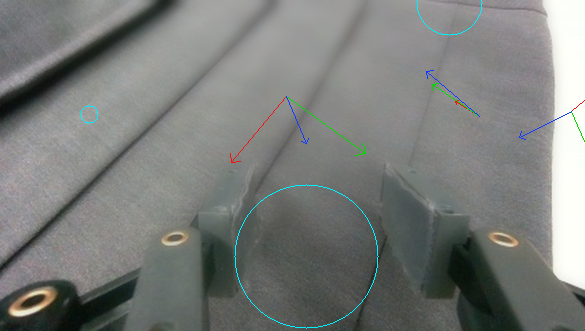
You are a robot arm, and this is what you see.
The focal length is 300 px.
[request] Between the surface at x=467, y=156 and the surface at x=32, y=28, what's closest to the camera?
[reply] the surface at x=467, y=156
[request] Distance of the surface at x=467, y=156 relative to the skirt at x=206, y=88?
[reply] 5.0 inches
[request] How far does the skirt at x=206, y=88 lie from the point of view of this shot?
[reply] 6.1 inches
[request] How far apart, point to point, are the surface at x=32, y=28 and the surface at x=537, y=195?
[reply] 10.6 inches
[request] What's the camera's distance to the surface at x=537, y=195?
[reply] 4.6 inches
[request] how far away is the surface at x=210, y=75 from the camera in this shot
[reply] 6.2 inches
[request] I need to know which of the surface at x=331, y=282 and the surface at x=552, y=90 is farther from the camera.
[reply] the surface at x=552, y=90
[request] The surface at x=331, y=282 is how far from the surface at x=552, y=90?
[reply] 5.5 inches
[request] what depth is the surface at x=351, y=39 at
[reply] 6.5 inches
